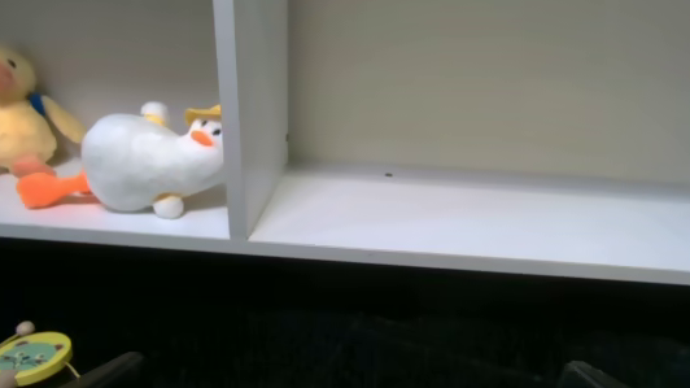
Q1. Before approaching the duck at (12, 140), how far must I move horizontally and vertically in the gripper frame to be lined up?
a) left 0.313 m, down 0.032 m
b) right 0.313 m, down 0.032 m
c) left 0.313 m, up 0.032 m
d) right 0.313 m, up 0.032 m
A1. a) left 0.313 m, down 0.032 m

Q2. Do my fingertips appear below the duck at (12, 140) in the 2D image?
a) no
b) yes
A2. b) yes

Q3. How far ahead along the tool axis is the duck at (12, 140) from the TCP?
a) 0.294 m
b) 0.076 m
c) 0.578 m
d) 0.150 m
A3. a) 0.294 m

